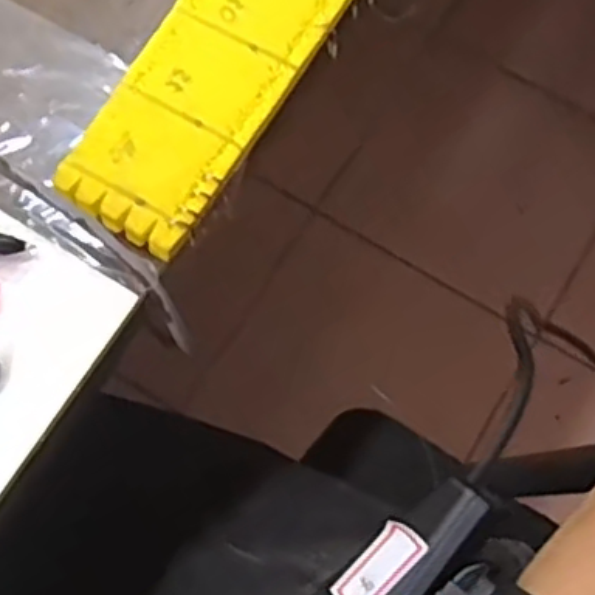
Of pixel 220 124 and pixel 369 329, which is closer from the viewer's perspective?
pixel 220 124

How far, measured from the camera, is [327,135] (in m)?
1.091

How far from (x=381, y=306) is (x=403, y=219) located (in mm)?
109

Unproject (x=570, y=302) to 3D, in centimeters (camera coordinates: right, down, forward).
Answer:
(32.3, 0.8, 109.3)

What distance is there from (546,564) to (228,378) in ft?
2.866

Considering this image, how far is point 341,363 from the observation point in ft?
3.653

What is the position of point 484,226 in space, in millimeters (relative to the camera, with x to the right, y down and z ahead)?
(223, -84, 1104)

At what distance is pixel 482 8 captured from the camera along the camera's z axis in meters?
1.145

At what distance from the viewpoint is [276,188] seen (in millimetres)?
1068

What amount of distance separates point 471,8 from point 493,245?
30.1 cm

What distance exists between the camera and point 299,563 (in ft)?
1.313

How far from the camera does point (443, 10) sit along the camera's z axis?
1.140 metres

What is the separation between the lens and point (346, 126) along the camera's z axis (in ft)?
3.609

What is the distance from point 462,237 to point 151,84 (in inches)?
31.42

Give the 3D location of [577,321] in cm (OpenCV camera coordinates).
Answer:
(32.8, 3.0, 108.4)

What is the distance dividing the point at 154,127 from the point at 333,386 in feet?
2.636

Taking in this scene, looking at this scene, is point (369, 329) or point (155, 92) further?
point (369, 329)

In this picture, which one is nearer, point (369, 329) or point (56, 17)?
point (56, 17)

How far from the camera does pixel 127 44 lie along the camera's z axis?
0.365 metres

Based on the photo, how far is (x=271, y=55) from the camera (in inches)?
13.86

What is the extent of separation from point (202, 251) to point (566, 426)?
0.466m
